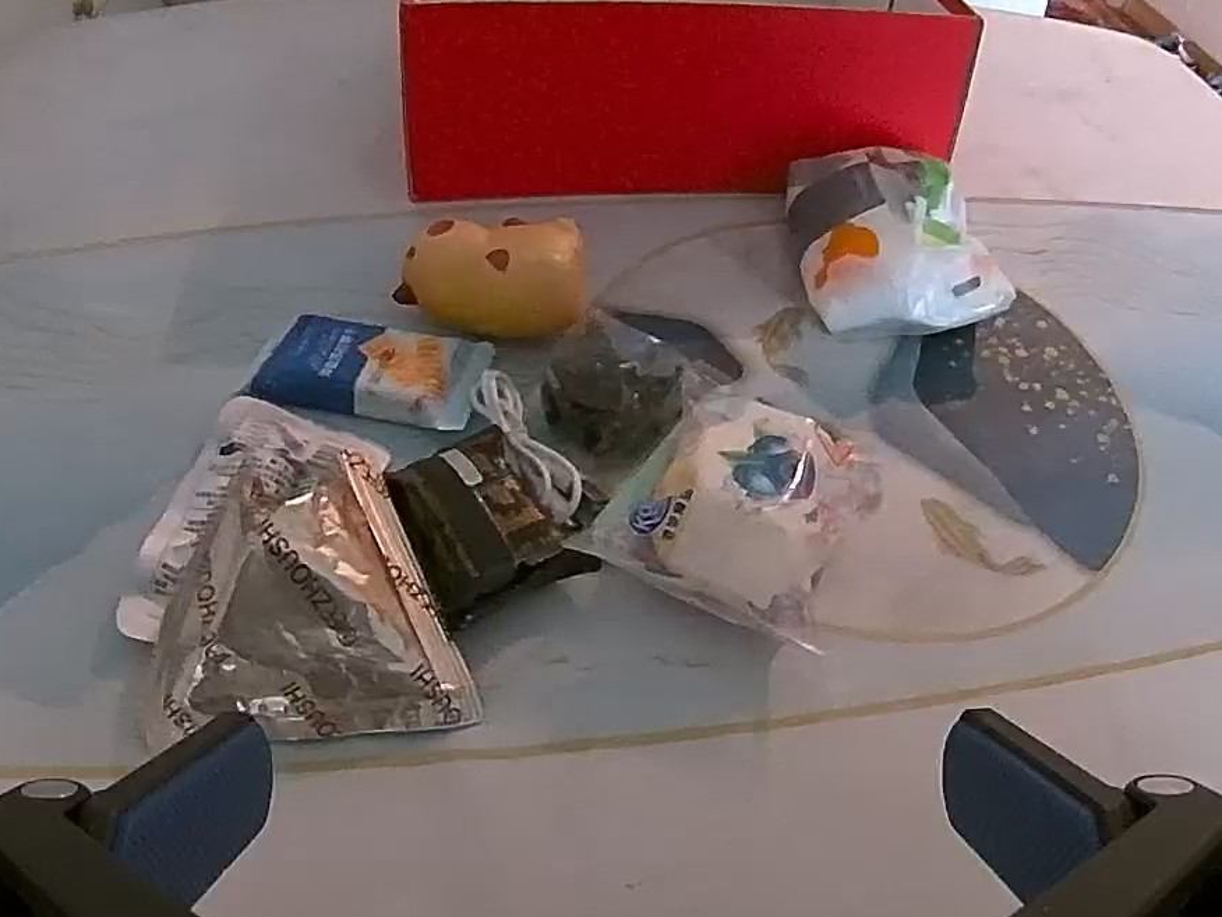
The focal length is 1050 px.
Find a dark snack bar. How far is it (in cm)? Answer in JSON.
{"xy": [479, 526], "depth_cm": 32.9}
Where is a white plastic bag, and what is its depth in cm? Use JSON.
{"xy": [890, 246], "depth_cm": 42.5}
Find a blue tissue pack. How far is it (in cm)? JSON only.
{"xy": [377, 371], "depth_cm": 39.5}
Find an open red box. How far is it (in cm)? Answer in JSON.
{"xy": [682, 109], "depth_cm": 47.2}
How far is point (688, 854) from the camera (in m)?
0.286
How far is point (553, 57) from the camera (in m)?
0.444
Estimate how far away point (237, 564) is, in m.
0.293
